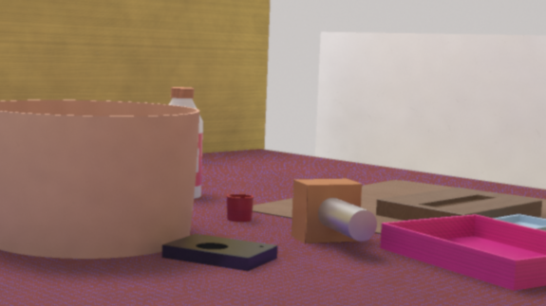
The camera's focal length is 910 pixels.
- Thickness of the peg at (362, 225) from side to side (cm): 3
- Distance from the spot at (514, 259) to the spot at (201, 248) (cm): 28
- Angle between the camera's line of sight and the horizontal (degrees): 6
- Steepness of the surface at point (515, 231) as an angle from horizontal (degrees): 90
